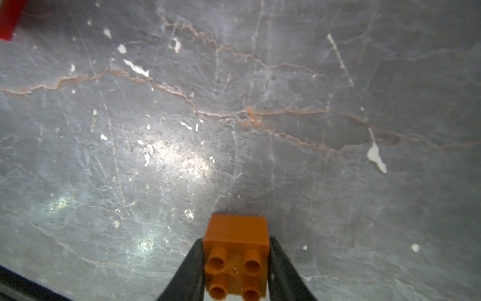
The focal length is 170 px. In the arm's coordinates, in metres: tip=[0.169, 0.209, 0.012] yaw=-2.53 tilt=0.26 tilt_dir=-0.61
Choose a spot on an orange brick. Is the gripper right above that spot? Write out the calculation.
Orange brick: pixel (235, 232)
Where the gripper would land: (236, 246)
Gap right in the picture ≈ 0.000 m
Gap up in the picture ≈ 0.014 m
Picture right, in the arm's axes = (cos(yaw), sin(yaw)) = (cos(-2.53), sin(-2.53)) = (-0.819, -0.574)
Picture up, in the arm's axes = (-sin(yaw), cos(yaw)) = (0.574, -0.819)
Move = gap right * picture right + gap up * picture up = 0.000 * (-0.819, -0.574) + 0.014 * (0.574, -0.819) = (0.008, -0.011) m
Target = tip + move = (0.169, 0.209) + (0.008, -0.011) = (0.177, 0.198) m
Distance to move = sqrt(0.008^2 + (-0.011)^2) = 0.014 m
Lined up (within 0.02 m)? 0.014 < 0.02, so yes
